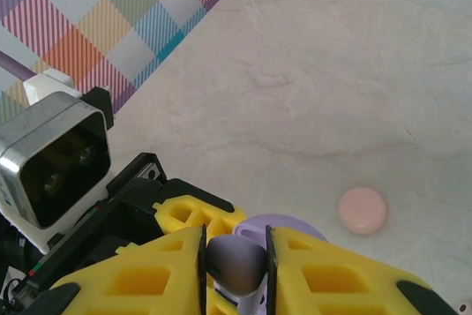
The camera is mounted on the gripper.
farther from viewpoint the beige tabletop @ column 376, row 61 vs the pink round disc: The beige tabletop
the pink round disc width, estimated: 5 centimeters
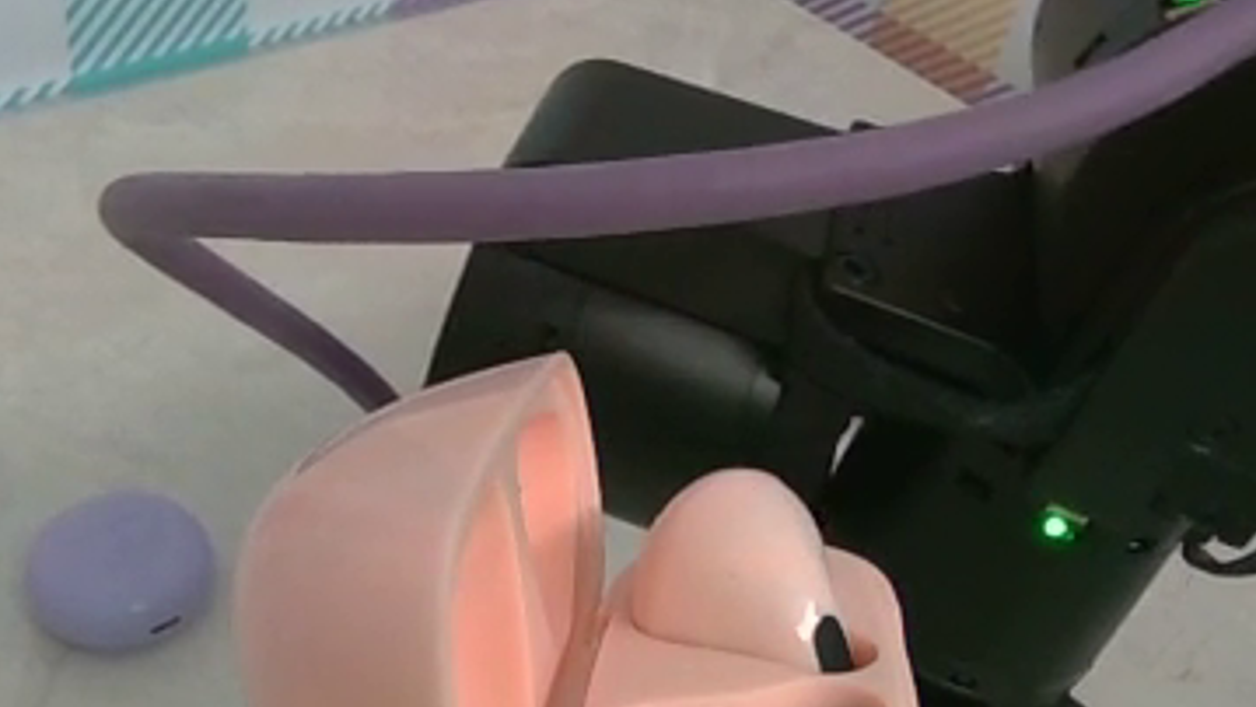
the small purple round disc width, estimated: 5 centimeters
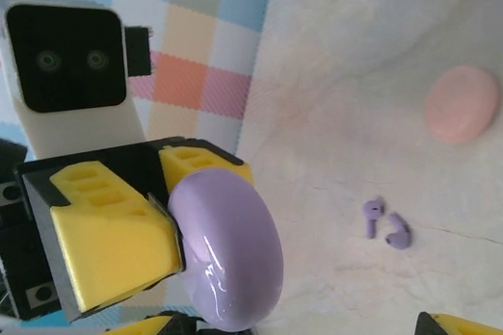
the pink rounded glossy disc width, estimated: 5 centimeters
